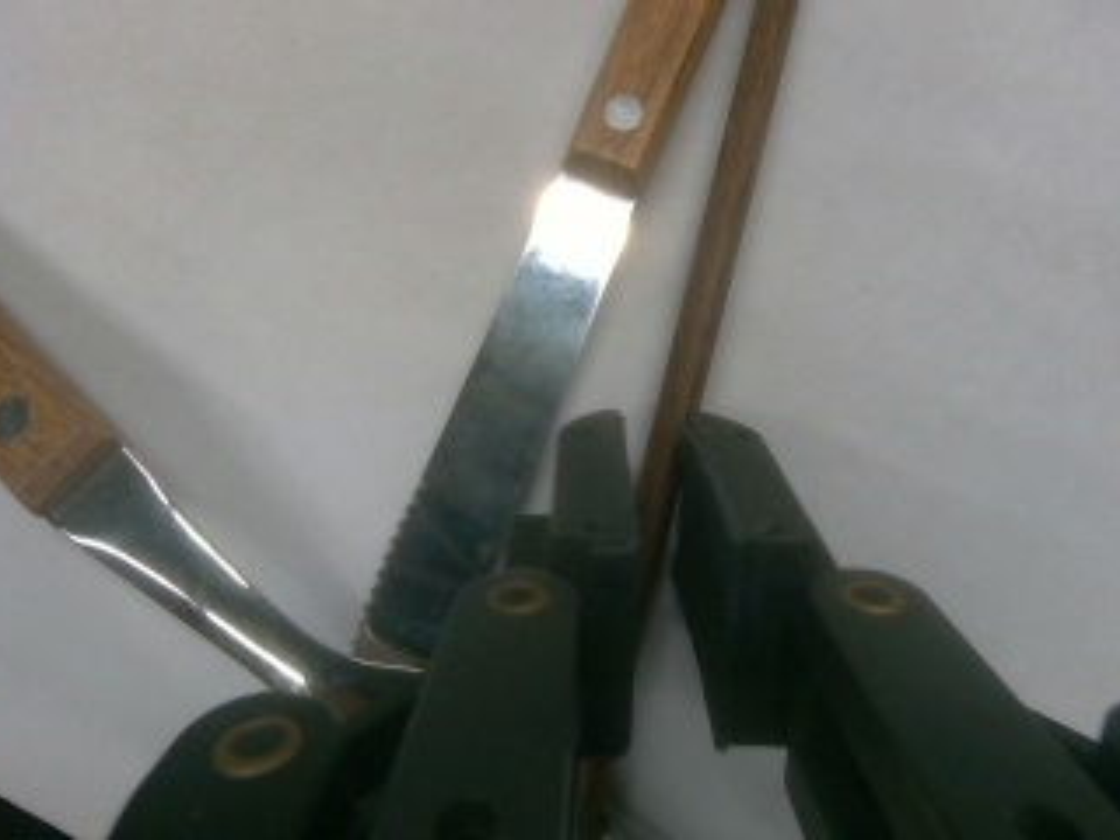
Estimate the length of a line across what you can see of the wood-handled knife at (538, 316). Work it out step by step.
Physical size ≈ 1.4 cm
Edge pixels: (501, 301), (581, 335)
Apparent size = √((581 - 501)² + (335 - 301)²) = 87 px
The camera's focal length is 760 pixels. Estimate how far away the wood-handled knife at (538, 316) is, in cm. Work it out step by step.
Distance from the camera = focal length × physical size / apparent size = 760 × 1.4 / 87 = 12.2 cm
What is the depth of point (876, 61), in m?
0.130
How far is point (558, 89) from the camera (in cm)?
12.8
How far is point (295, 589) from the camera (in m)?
0.109
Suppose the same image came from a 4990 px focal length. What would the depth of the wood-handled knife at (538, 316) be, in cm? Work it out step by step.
Distance from the camera = focal length × physical size / apparent size = 4990 × 1.4 / 87 = 80.3 cm
